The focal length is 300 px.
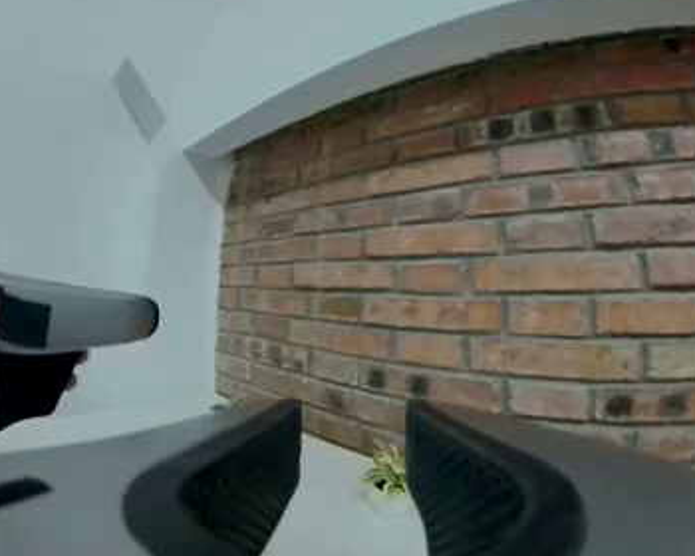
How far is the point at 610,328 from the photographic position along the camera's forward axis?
0.32 m

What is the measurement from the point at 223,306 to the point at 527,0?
2.920 ft

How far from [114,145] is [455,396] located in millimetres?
1030

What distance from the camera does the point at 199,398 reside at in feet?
2.38

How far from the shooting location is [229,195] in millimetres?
824

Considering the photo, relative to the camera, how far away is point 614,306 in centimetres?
31.3

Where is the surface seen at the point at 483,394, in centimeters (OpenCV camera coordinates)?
(19.6, 17.1, 40.4)

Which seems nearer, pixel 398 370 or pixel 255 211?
pixel 398 370

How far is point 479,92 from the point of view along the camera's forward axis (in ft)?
1.41

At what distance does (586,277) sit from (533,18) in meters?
0.36

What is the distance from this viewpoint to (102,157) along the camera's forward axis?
659 mm

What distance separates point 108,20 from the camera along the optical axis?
58.5cm

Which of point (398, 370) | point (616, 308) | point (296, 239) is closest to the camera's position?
point (616, 308)

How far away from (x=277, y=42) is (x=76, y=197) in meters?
0.65

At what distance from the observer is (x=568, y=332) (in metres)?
0.35

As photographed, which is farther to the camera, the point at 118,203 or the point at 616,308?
the point at 118,203

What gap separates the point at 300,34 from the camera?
1.566 ft

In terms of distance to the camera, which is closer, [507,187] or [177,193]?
[507,187]

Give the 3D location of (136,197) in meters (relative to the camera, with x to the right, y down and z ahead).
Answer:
(-0.599, -0.217, 0.725)

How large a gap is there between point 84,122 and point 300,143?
63.3 cm

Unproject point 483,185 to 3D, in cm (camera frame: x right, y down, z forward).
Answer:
(21.1, -14.1, 42.6)

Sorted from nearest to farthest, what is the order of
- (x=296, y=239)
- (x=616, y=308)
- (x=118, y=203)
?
(x=616, y=308) < (x=296, y=239) < (x=118, y=203)

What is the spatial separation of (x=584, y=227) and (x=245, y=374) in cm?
74.8
